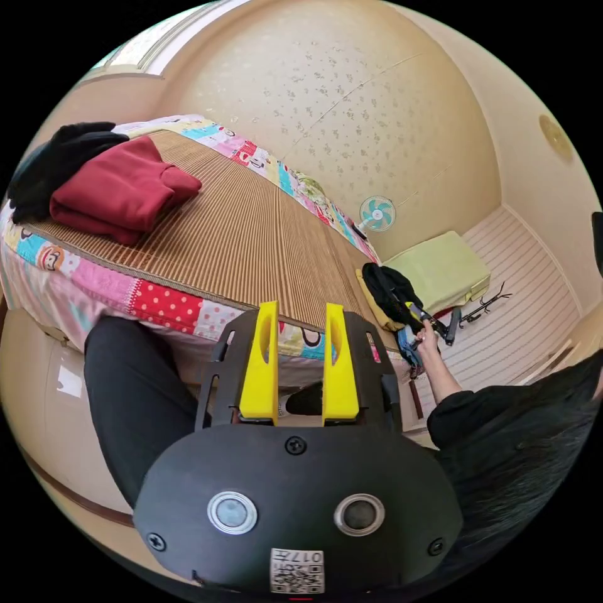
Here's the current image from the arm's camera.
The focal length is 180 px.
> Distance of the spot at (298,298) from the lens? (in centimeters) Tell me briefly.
The depth of the spot at (298,298) is 52.4 cm.
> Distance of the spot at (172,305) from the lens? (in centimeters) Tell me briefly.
The depth of the spot at (172,305) is 27.2 cm.
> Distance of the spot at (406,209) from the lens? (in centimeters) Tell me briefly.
The depth of the spot at (406,209) is 173.9 cm.
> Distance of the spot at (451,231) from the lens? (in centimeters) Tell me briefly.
The depth of the spot at (451,231) is 191.2 cm.
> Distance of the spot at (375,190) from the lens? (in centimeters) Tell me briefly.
The depth of the spot at (375,190) is 156.9 cm.
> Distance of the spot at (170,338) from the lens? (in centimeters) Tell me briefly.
The depth of the spot at (170,338) is 29.4 cm.
